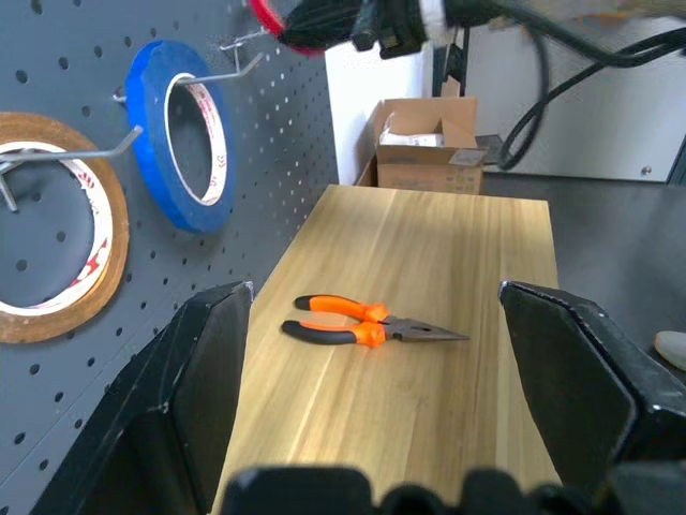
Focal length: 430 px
Of point (68,209) and the pliers seen at (364,323), the more distant from the viewpoint is the pliers seen at (364,323).
The range from the camera to point (316,77) is 522 mm.
From where the picture was taken, point (261,259) is about 431 mm away.
